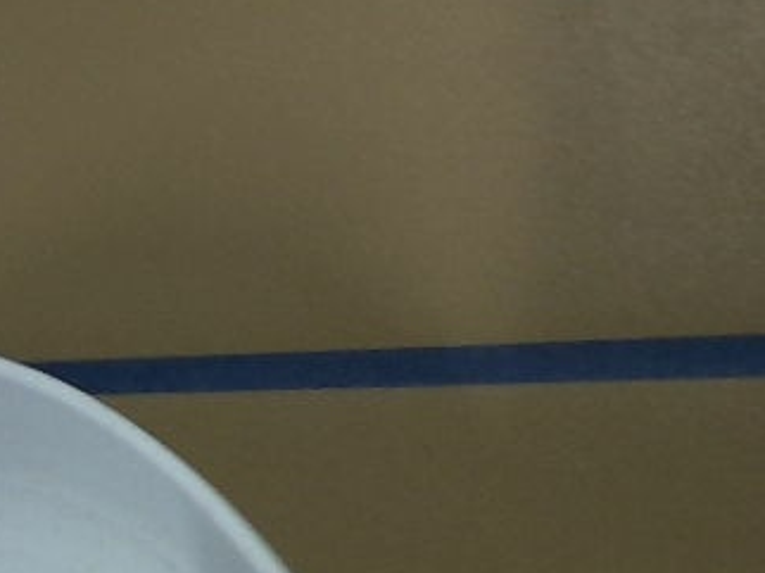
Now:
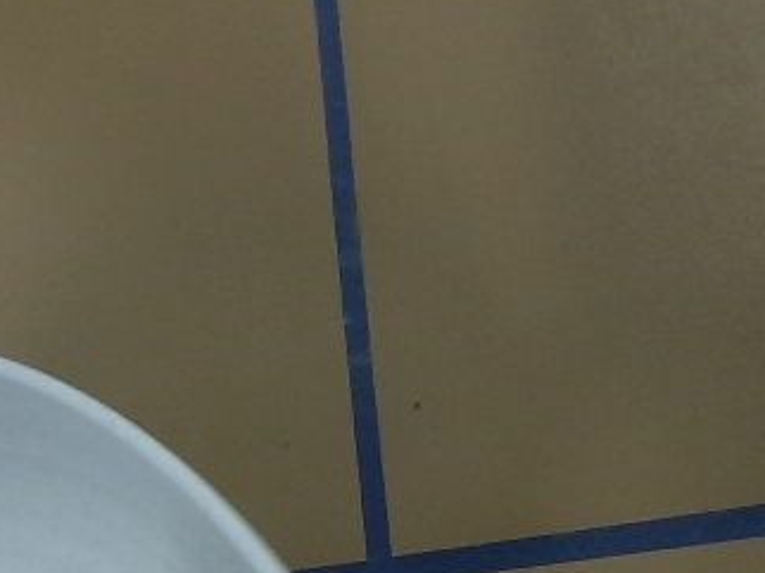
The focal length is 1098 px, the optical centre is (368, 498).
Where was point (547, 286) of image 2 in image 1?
[23, 74]
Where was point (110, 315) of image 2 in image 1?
out of view
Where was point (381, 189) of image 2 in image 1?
out of view
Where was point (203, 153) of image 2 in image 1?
out of view
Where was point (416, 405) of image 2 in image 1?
out of view
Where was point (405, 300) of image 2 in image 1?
out of view
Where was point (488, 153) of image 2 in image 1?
out of view
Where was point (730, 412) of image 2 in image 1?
[178, 244]
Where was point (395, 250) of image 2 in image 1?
out of view
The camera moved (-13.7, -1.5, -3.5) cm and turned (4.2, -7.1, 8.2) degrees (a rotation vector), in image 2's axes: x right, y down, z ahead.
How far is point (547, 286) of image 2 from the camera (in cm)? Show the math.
Same point in image 1: (23, 74)
Lens distortion: small
Corrected for the turn = (23, 74) rotated by (-4.2, 7.1, -8.2) degrees = (126, 217)
Disparity in x = 126 - 547 = -421 px
Pixels from centre = 126 - 368 = -242 px
Depth = (focal length · move right - pixels from centre · move ahead) / disparity = (1098 · (-13.7) - (-242) · (-3.5)) / (-421) = (-15042.6 - 847) / (-421) = -15889.6 / (-421) = 37.7 cm
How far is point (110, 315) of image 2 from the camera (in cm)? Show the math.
Same point in image 1: out of view, so can't triangulate
Depth ≈ 45.8 cm
